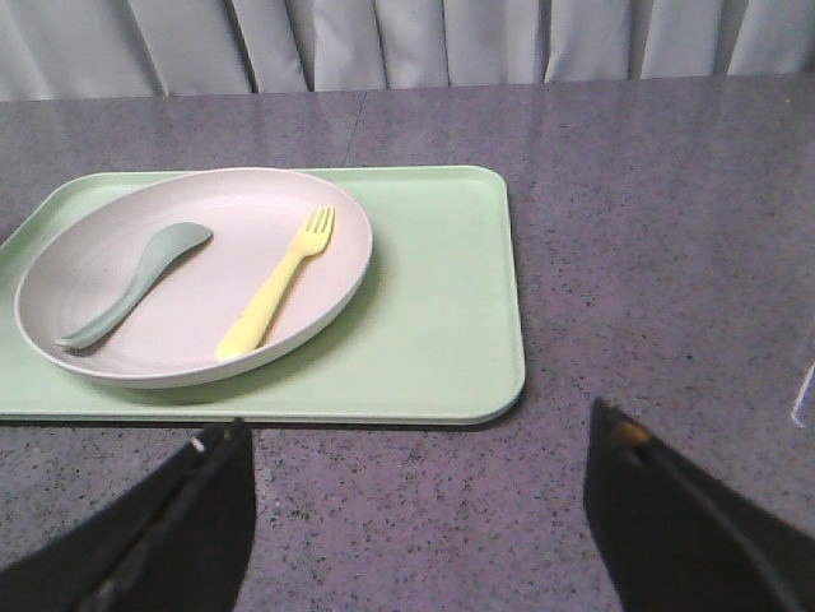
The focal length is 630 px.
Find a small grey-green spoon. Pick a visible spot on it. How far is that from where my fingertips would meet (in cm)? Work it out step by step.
Where the fingertips would meet: pixel (419, 463), depth ≈ 11.7 cm
Small grey-green spoon: pixel (173, 239), depth ≈ 44.7 cm
Forward = object depth - fingertip depth = 44.7 - 11.7 = 33.0 cm
Right of the fingertips ≈ -16.6 cm
Down from the fingertips ≈ -6.9 cm
Distance = √(forward² + right² + down²) = √(33.0² + (-16.6)² + (-6.9)²) = 37.6 cm
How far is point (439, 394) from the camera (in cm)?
34.3
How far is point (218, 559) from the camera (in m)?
0.098
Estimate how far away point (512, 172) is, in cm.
53.4
